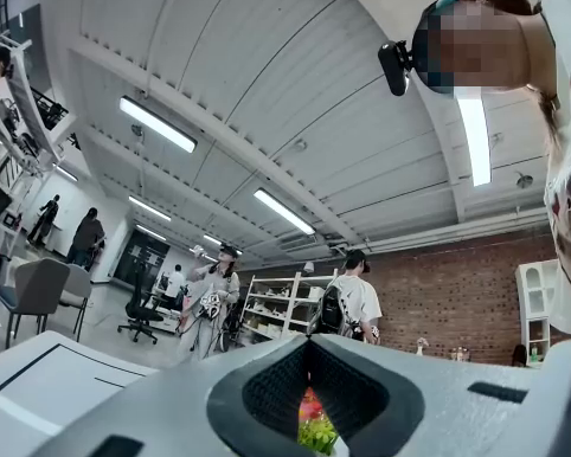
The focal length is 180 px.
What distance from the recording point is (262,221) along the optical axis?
4.245 meters

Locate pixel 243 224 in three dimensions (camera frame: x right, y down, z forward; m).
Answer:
(-1.036, -0.109, 4.402)

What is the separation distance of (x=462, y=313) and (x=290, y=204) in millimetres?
3315

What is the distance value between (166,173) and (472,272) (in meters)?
5.727

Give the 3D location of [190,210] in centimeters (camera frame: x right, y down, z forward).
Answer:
(-258.6, -52.6, 465.2)

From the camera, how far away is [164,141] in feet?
8.722

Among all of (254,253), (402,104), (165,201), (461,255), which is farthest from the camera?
(254,253)

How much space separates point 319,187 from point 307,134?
0.917 metres

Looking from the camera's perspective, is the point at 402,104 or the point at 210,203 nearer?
the point at 402,104

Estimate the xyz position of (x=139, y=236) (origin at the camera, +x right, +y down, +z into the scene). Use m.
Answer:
(-4.481, 0.142, 4.760)

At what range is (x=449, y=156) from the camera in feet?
4.538

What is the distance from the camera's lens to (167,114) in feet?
7.071

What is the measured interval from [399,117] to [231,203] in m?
3.379

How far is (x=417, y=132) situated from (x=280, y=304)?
14.355 feet

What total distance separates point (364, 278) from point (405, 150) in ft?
7.869

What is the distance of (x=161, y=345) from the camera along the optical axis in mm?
2351

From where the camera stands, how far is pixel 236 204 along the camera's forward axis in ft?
12.697

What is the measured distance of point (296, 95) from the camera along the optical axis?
1.645m

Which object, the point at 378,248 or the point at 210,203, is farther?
the point at 210,203

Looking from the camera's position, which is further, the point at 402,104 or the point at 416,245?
the point at 416,245

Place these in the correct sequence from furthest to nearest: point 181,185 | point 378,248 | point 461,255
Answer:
1. point 181,185
2. point 378,248
3. point 461,255

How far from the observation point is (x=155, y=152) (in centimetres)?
293.2

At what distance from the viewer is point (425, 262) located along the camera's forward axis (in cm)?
238.9
